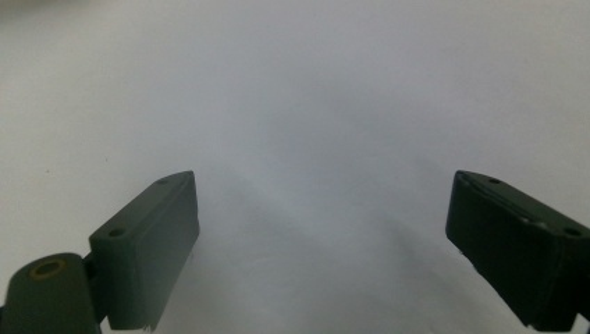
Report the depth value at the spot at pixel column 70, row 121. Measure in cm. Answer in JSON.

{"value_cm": 13.8}

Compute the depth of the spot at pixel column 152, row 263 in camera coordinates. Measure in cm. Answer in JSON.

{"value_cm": 6.7}

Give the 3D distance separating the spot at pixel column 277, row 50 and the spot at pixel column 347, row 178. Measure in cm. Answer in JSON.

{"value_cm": 8.2}

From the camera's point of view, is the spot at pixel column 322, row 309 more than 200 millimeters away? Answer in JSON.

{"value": false}

